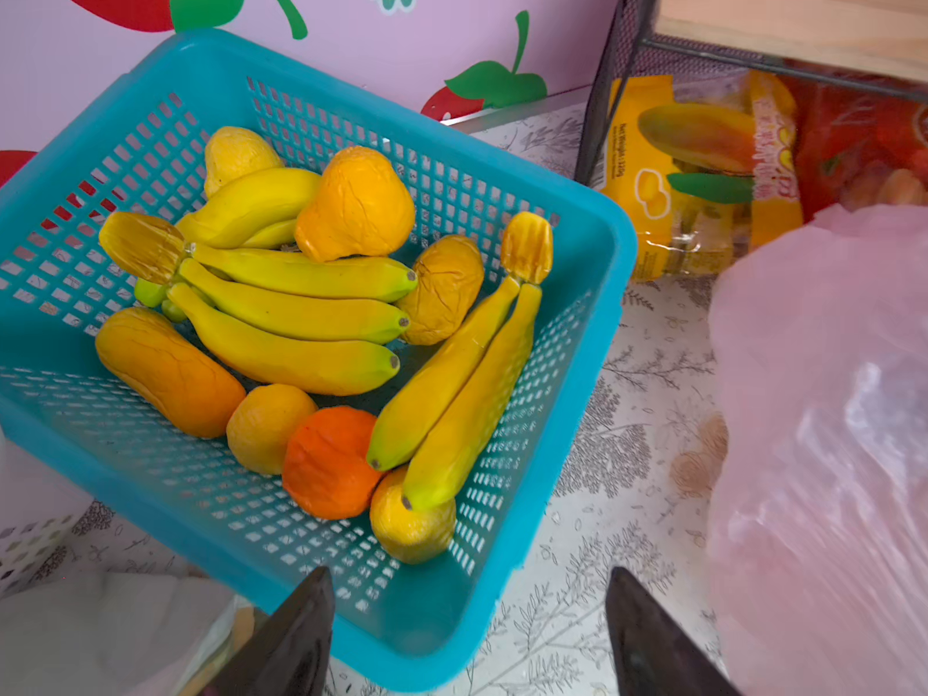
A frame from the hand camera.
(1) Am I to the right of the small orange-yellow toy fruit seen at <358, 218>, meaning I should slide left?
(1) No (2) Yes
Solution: (2)
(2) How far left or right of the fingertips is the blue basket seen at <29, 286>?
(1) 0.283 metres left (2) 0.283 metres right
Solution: (1)
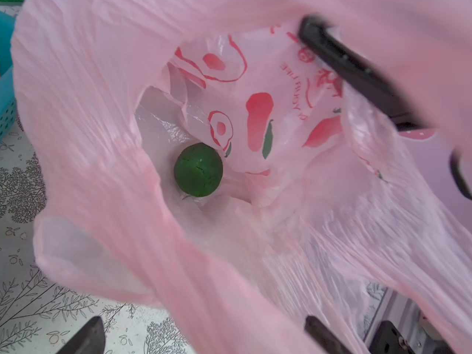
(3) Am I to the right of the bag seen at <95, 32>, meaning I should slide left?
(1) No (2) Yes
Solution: (2)
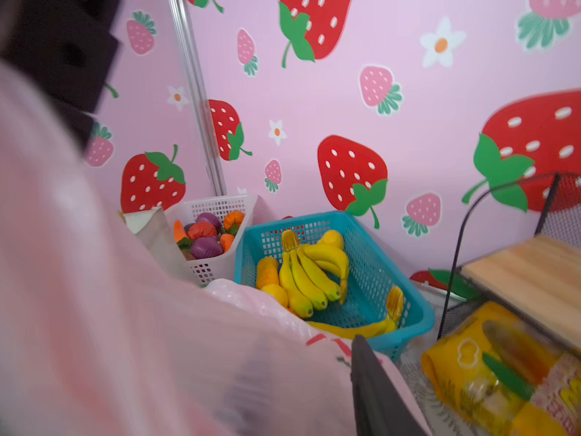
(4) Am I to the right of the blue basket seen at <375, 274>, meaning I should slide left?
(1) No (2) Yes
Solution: (1)
